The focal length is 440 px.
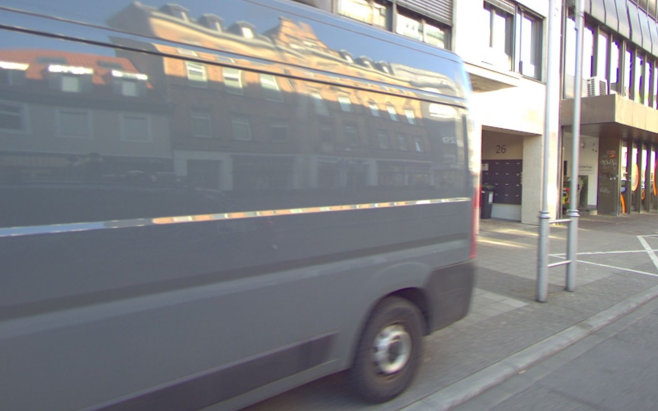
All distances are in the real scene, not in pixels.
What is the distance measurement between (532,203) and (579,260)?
5.38 metres

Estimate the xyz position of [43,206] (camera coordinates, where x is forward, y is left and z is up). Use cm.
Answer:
(162, 103, 0)

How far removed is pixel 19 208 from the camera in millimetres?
1572

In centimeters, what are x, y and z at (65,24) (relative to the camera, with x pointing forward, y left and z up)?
(162, 97, 64)

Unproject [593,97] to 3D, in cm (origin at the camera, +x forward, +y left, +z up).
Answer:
(1224, -765, 298)

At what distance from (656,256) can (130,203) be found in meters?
9.63

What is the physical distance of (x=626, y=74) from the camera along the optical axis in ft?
52.9

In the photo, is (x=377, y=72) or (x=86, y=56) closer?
(x=86, y=56)

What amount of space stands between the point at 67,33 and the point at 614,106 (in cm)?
1371

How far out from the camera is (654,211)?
58.2 ft

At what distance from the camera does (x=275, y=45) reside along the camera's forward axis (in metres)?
2.21

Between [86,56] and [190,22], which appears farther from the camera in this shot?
[190,22]

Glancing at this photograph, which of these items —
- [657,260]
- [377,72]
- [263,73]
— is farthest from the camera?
[657,260]

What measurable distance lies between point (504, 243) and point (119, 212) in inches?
343

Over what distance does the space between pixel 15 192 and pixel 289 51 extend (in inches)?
52.1

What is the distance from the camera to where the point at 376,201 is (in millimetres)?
2697

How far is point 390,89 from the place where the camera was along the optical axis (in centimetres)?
275

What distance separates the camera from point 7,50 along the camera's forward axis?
1.55m

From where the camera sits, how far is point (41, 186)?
1.60m

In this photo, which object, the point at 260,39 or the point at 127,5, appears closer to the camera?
the point at 127,5

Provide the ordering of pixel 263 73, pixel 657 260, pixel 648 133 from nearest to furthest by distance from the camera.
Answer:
pixel 263 73
pixel 657 260
pixel 648 133

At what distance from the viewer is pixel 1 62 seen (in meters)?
1.52

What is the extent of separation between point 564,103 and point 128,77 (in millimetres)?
13870
